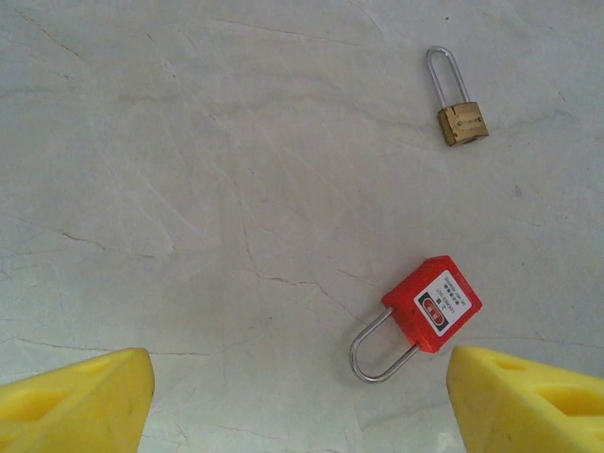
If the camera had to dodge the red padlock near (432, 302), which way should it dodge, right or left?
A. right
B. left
B. left
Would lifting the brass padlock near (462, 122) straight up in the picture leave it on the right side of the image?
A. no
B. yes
B. yes
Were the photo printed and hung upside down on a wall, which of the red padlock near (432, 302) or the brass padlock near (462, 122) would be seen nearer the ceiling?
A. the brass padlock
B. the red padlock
B. the red padlock
